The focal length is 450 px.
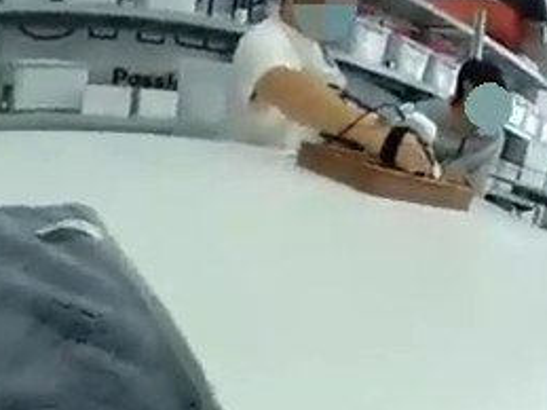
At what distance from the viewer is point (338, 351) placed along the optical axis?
0.244 metres

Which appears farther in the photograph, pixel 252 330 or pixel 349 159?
pixel 349 159

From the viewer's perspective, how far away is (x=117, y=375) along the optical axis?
0.165m

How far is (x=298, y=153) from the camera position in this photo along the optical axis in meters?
0.997

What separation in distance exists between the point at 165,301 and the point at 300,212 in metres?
0.318

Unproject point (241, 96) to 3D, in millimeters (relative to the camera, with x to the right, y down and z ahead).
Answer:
(-74, -296, 1193)

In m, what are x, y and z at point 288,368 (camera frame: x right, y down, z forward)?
(0.009, 0.081, 0.215)

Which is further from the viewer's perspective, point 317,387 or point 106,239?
point 106,239

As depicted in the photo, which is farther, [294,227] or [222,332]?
[294,227]

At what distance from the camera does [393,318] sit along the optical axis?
0.306m

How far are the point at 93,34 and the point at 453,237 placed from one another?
2.459 metres

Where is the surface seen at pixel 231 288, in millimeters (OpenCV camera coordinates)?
(-28, 56, 293)

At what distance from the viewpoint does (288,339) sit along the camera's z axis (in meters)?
0.244

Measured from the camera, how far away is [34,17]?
2236mm

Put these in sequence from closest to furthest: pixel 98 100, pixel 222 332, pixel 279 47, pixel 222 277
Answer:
pixel 222 332, pixel 222 277, pixel 279 47, pixel 98 100

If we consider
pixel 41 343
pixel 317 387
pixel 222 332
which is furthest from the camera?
pixel 222 332

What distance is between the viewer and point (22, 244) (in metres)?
0.271

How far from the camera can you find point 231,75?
1304 millimetres

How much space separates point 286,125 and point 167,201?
80.3 cm

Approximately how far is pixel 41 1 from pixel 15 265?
216.5 cm

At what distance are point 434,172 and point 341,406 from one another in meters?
0.808

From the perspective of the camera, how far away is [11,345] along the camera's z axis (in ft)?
0.553

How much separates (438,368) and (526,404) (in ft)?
0.223
